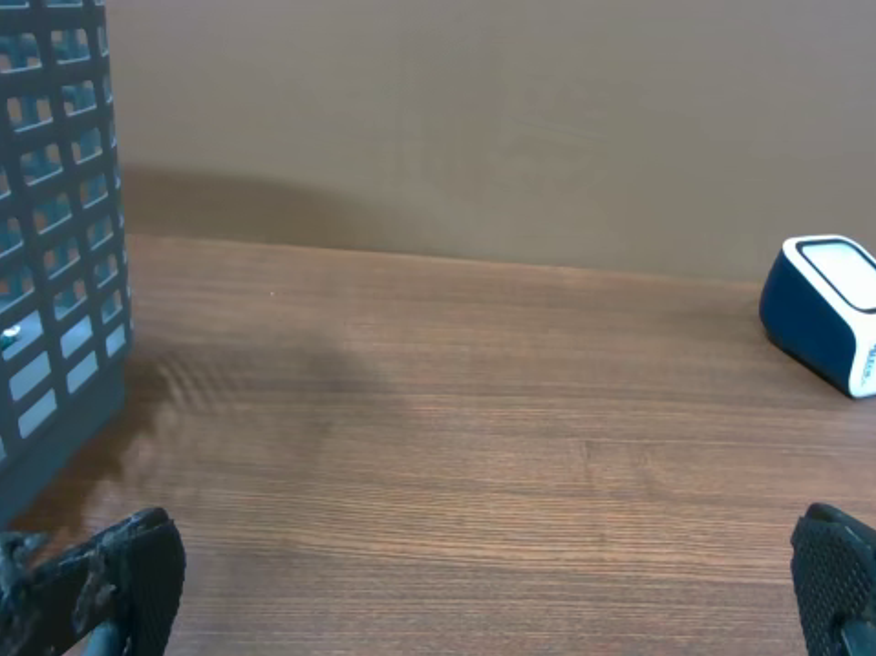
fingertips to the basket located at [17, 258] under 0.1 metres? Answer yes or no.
No.

